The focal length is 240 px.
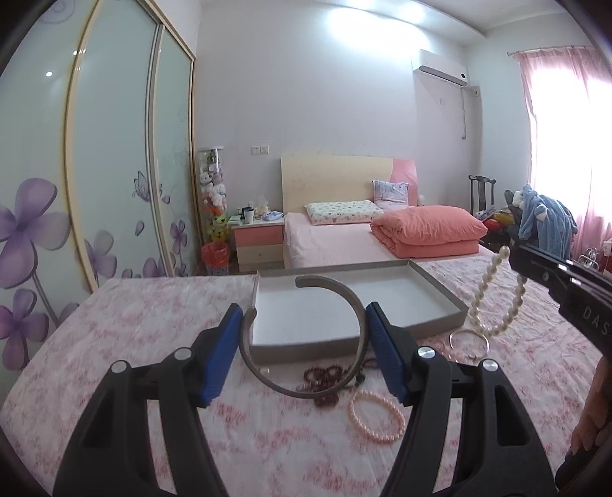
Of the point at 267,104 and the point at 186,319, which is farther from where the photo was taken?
the point at 267,104

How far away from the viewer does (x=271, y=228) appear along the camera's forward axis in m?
2.015

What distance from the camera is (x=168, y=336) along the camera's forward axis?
29.8 centimetres

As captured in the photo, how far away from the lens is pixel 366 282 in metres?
0.448

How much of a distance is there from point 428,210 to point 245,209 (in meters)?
1.557

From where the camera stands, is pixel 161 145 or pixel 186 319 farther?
pixel 161 145

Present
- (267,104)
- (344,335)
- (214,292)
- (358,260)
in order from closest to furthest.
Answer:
1. (344,335)
2. (214,292)
3. (358,260)
4. (267,104)

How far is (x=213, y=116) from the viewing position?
75.37 inches

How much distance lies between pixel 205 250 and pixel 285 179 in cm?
99.4

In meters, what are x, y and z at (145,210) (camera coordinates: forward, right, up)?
(1.218, -1.005, 0.245)

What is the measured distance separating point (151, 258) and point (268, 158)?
1.427m

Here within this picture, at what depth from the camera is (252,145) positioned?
6.831 ft

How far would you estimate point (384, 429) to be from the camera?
170mm

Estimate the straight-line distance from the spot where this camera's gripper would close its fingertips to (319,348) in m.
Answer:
0.157

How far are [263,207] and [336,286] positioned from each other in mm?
2129

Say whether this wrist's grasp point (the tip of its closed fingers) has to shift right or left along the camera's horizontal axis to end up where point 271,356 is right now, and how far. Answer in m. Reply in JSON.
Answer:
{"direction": "left", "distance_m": 0.041}

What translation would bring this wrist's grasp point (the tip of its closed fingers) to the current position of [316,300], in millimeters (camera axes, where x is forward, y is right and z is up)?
(267, 20, -53)

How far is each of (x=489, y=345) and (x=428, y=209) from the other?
1322 millimetres

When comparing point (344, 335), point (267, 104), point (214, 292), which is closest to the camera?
point (344, 335)

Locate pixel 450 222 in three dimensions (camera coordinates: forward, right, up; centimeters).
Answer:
(123.4, 88.3, 16.3)

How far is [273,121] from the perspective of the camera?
2.028 meters

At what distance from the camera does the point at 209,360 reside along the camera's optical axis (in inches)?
2.73

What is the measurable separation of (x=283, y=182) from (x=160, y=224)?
1211mm

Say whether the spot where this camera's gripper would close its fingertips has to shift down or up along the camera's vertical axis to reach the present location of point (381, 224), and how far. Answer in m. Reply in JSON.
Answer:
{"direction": "up", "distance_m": 0.205}

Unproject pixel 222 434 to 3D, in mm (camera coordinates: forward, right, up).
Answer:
(166, -81, -182)

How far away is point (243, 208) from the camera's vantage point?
7.056 ft

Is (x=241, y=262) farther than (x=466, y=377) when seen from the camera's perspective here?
Yes
